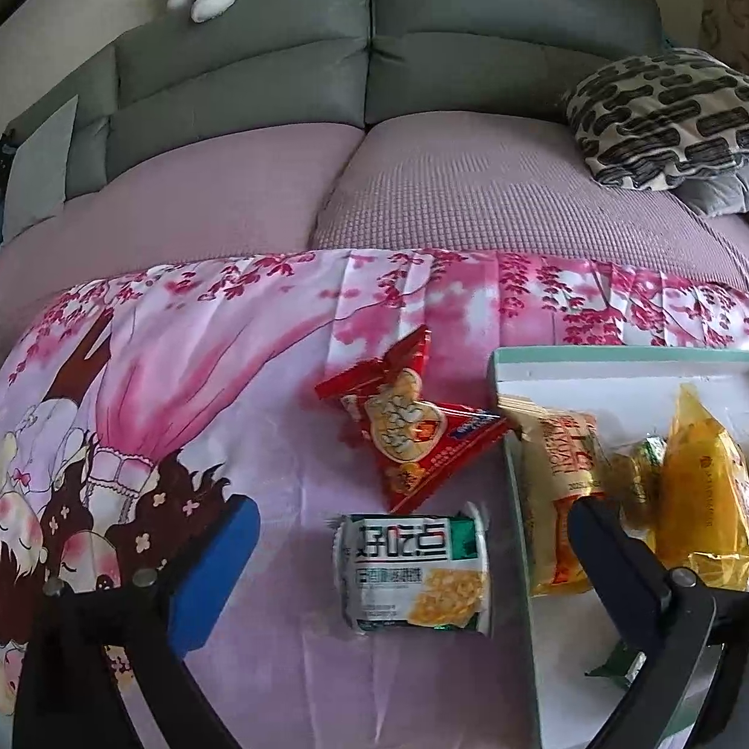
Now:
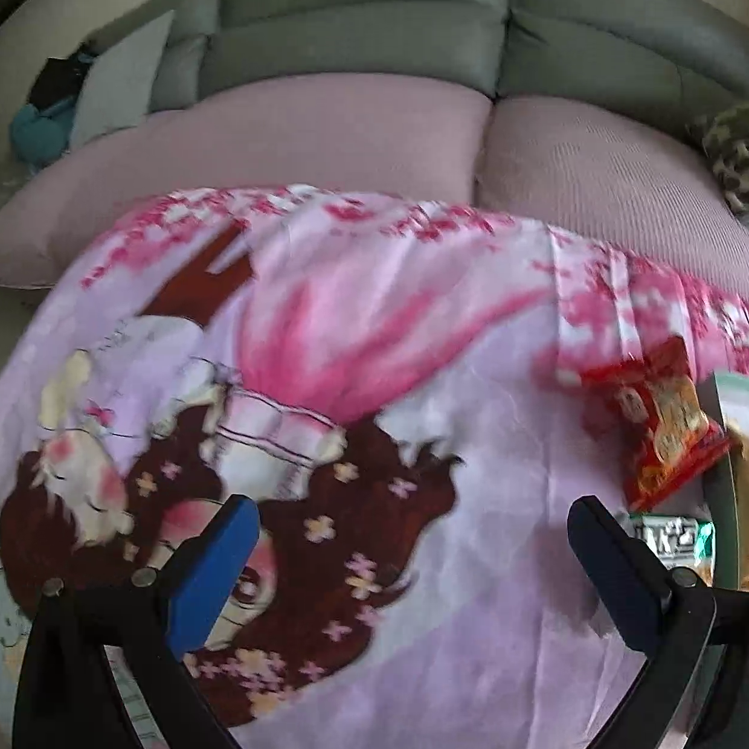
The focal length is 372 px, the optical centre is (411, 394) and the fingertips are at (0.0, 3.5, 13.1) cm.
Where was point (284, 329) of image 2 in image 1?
[123, 397]
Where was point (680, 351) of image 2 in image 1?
[413, 344]
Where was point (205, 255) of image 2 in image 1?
[83, 344]
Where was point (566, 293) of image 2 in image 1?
[347, 312]
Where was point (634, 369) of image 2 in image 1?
[371, 374]
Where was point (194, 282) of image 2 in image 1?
[75, 369]
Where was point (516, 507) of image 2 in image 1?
[273, 517]
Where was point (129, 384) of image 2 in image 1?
[37, 453]
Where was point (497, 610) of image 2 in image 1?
[261, 608]
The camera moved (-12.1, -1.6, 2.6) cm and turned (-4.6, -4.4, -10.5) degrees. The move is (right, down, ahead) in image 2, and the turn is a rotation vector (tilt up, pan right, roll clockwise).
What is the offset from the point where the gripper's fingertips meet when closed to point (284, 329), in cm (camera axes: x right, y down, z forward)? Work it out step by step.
Match in image 1: (123, 397)
Lens distortion: too large to triangulate
Estimated depth ≈ 20.8 cm
Right of the camera ≈ -7.5 cm
Down from the camera ≈ -3.8 cm
From the fingertips = (right, down, depth) - fingertips = (-7.5, -3.8, 20.8) - (0.0, 3.5, 13.1) = (-7.5, -7.3, 7.7) cm
Between the fingers? no
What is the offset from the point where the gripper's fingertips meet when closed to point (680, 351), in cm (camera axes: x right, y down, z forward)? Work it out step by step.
Match in image 1: (413, 344)
Lens distortion: too large to triangulate
Estimated depth ≈ 15.9 cm
Right of the camera ≈ 14.3 cm
Down from the camera ≈ -2.3 cm
From the fingertips = (right, down, depth) - fingertips = (14.3, -2.3, 15.9) - (0.0, 3.5, 13.1) = (14.3, -5.8, 2.8) cm
Between the fingers? no
